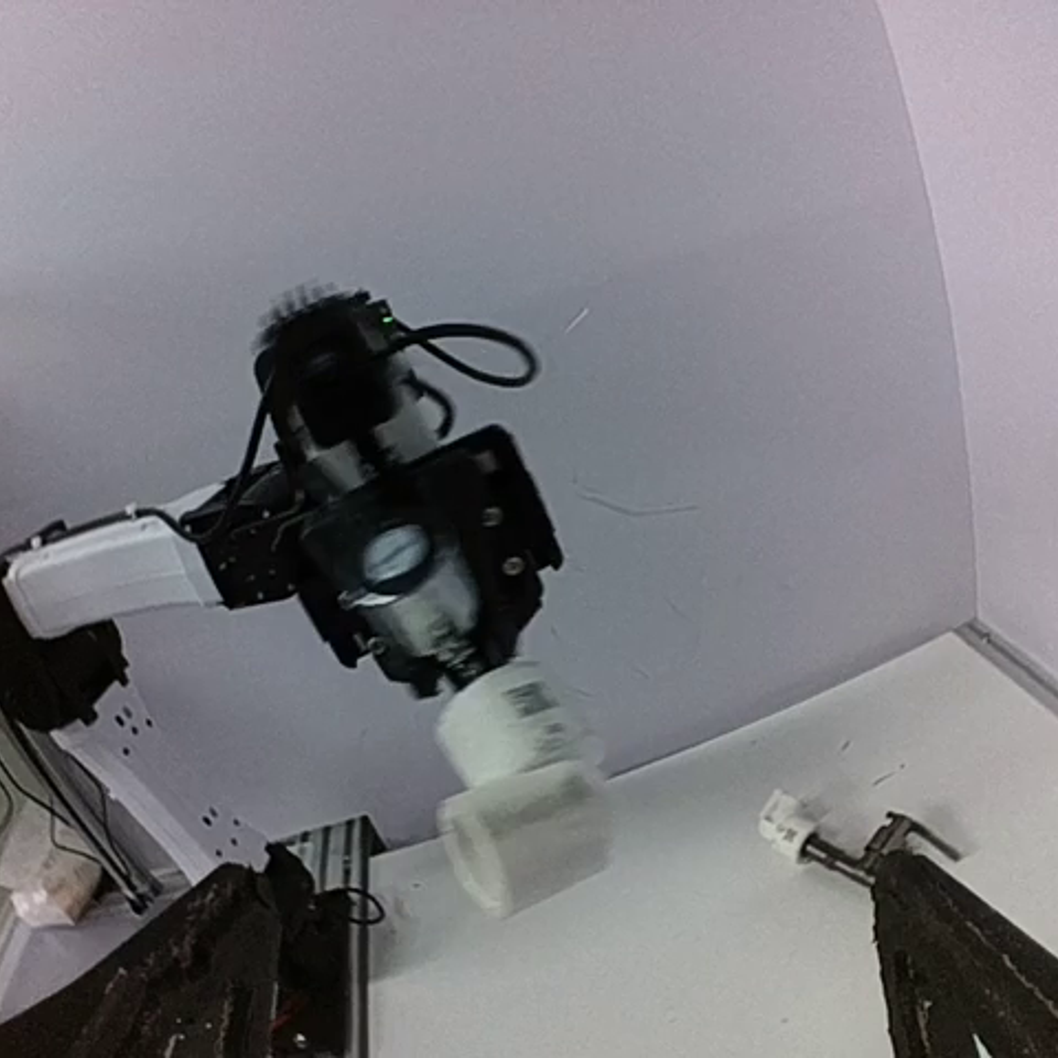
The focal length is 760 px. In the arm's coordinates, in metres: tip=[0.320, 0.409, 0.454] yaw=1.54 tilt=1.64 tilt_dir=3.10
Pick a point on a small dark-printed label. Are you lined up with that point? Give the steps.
Small dark-printed label: at (527, 695)
Going straight down, the gripper lands: below the image
Error right in the image ≈ -0.021 m
Error up in the image ≈ 0.096 m
Image right, in the arm's axes = (cos(yaw), sin(yaw)) = (cos(1.54), sin(1.54)) = (0.031, 1.000)
Image up, in the arm's axes = (-sin(yaw), cos(yaw)) = (-1.000, 0.031)
Move = error right · image right + error up · image up = -0.021 · (0.031, 1.000) + 0.096 · (-1.000, 0.031) = (-0.097, -0.018) m
Goal = tip + move = (0.320, 0.409) + (-0.097, -0.018) = (0.223, 0.391) m
Distance to move = √((-0.097)² + (-0.018)²) = 0.099 m
Lined up (within 0.02 m)? 0.099 ≥ 0.02, so no
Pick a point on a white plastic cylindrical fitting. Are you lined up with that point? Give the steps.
White plastic cylindrical fitting: at (523, 823)
Going straight down, the gripper lands: below the image
Error right in the image ≈ -0.025 m
Error up in the image ≈ 0.063 m
Image right, in the arm's axes = (cos(yaw), sin(yaw)) = (cos(1.54), sin(1.54)) = (0.031, 1.000)
Image up, in the arm's axes = (-sin(yaw), cos(yaw)) = (-1.000, 0.031)
Move = error right · image right + error up · image up = -0.025 · (0.031, 1.000) + 0.063 · (-1.000, 0.031) = (-0.064, -0.023) m
Goal = tip + move = (0.320, 0.409) + (-0.064, -0.023) = (0.256, 0.386) m
Distance to move = √((-0.064)² + (-0.023)²) = 0.068 m
Lined up (within 0.02 m)? 0.068 ≥ 0.02, so no
